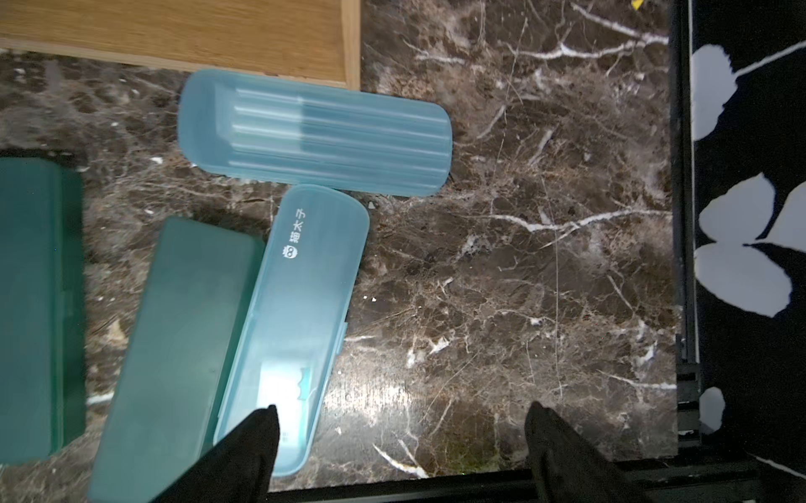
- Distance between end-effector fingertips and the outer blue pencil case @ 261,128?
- 0.222 m
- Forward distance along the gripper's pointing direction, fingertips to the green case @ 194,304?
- 0.108 m
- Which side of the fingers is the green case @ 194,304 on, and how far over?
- left by 0.153 m
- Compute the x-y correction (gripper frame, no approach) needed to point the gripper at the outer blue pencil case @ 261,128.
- left by 0.110 m, up by 0.073 m
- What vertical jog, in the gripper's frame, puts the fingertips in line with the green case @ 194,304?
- down by 0.036 m
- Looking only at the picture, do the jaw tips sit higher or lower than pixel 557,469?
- higher
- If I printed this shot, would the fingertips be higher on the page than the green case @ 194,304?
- no
